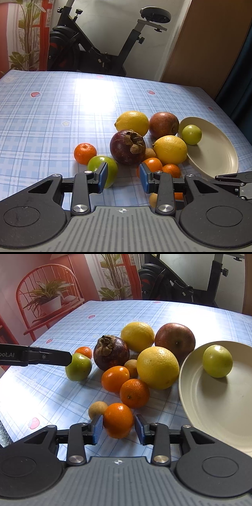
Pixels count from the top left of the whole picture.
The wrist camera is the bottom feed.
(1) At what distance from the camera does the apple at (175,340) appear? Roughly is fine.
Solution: 8in
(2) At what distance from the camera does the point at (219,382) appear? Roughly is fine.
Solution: 7in
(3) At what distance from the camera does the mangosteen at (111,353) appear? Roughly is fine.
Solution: 9in
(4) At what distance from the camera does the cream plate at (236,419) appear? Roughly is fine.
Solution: 6in
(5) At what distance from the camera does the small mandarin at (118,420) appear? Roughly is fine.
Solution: 5in
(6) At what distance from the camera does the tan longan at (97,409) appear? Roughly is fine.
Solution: 6in
